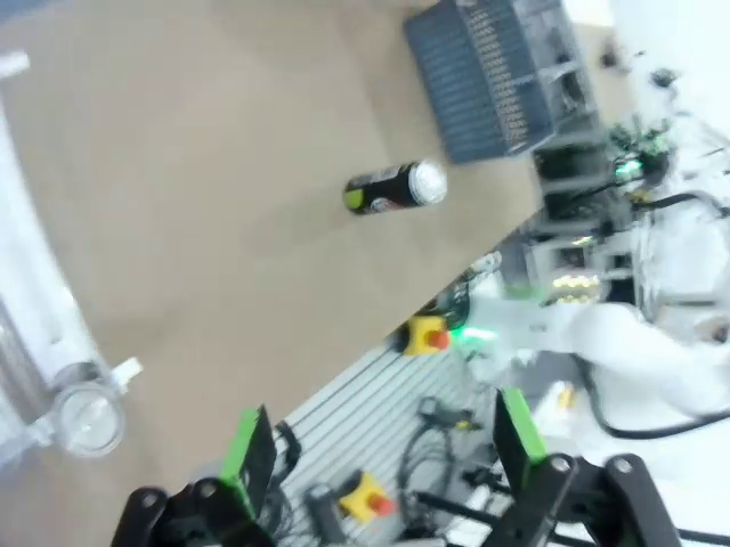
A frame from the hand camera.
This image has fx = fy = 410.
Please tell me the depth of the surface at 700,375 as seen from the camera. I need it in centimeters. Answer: about 57.2 cm
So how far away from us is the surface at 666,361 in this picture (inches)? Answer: about 24.5 in
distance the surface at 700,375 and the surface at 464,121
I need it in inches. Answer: about 24.7 in
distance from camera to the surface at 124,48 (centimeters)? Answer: about 35.0 cm
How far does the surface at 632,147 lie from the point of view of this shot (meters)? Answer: about 0.715 m
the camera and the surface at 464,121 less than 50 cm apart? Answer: no
